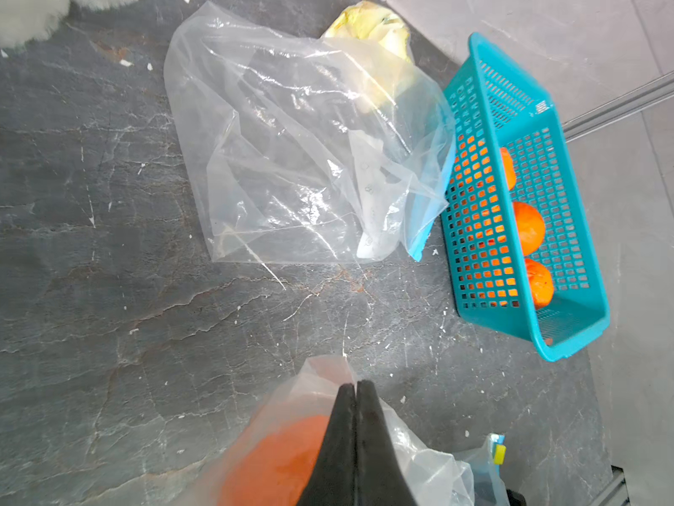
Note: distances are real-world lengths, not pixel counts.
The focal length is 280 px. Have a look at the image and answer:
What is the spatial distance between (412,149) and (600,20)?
498 millimetres

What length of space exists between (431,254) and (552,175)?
0.289 m

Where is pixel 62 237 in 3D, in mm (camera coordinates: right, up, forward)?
(-161, 9, 178)

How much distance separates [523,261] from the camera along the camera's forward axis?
0.888 ft

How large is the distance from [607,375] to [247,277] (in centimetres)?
81.3

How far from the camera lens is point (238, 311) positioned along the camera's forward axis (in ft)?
0.723

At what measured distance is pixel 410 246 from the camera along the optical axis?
26.5 centimetres

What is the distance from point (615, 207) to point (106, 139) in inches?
36.92

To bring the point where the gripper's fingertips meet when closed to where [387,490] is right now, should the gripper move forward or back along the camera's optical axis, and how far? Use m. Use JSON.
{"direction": "back", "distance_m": 0.037}

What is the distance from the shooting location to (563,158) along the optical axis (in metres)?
0.437

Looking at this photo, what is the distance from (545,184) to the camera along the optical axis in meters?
0.458

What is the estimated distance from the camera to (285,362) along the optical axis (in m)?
0.231

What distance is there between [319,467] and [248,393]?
0.168m

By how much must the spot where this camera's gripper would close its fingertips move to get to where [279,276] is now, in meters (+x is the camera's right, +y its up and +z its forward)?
(-0.054, 0.029, 0.145)

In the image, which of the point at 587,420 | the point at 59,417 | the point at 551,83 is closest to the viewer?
the point at 59,417

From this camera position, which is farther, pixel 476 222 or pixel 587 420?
pixel 587 420

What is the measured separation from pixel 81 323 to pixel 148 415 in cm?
6.4

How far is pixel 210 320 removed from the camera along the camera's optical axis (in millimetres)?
210

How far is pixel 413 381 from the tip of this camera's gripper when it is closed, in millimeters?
230

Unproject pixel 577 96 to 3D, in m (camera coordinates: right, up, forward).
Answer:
(0.572, 0.347, 0.620)

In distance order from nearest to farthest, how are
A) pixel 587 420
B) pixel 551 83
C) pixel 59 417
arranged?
pixel 59 417 → pixel 587 420 → pixel 551 83

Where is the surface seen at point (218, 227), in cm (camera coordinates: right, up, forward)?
(-9.0, 1.9, 22.3)

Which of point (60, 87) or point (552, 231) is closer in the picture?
point (60, 87)

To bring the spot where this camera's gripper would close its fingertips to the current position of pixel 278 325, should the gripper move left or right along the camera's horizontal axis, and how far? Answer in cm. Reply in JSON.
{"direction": "left", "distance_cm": 5.3}

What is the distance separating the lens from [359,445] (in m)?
0.071

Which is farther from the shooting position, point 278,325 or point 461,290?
point 461,290

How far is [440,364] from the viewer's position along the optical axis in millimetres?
325
